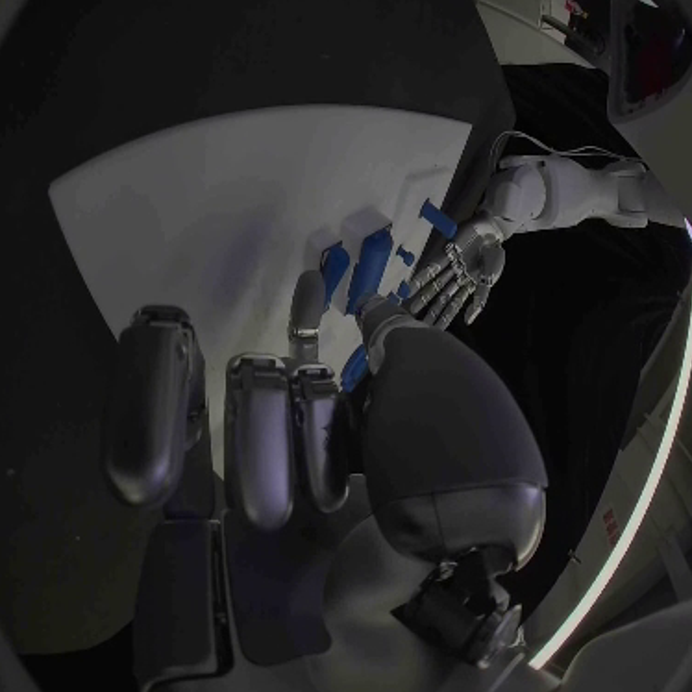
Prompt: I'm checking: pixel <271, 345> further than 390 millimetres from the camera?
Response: no

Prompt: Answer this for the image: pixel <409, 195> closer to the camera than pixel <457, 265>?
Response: yes

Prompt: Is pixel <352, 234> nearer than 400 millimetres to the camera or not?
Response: yes

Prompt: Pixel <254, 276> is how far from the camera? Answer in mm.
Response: 121 millimetres

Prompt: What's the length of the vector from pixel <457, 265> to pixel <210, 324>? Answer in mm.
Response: 377 millimetres

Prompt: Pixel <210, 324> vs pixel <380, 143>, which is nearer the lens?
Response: pixel <210, 324>

